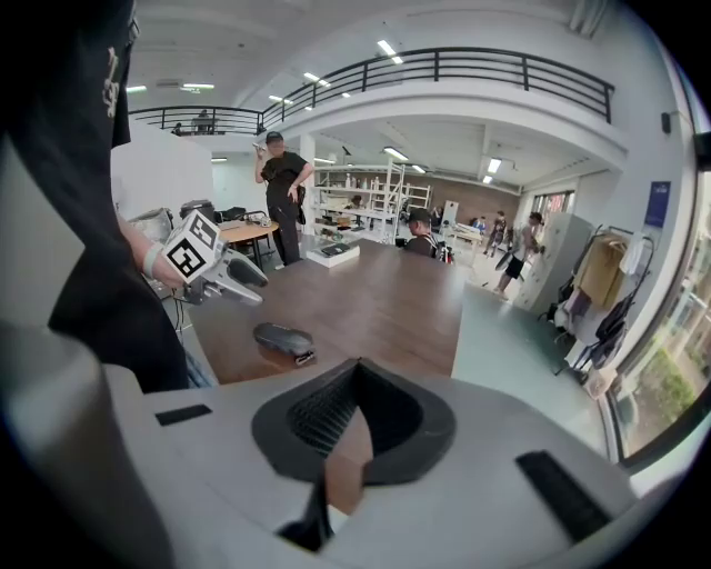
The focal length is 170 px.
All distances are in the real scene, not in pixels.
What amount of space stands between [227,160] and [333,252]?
6.998m

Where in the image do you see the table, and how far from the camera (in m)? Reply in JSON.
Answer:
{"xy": [247, 232], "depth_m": 1.475}

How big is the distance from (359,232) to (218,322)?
3224 millimetres

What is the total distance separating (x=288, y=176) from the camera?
1.683 m

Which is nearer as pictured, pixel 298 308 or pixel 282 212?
pixel 298 308

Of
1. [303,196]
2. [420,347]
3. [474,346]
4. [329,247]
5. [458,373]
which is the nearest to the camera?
[420,347]

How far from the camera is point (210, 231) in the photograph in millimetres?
223

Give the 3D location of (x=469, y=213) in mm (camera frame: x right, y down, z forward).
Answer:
(4532, -2643, 5820)

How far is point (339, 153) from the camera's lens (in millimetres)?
5257

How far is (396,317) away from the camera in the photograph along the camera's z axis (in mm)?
566

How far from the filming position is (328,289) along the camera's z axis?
677 millimetres

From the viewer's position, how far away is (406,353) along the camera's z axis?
1.428ft

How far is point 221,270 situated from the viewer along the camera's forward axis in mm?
248

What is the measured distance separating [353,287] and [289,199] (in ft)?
5.376

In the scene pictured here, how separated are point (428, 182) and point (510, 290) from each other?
541.2 centimetres

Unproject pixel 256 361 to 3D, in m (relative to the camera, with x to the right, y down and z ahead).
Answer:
(-0.258, 0.210, 0.364)

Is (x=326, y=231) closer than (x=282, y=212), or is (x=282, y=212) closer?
(x=282, y=212)

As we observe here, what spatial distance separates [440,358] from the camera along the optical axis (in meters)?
0.423
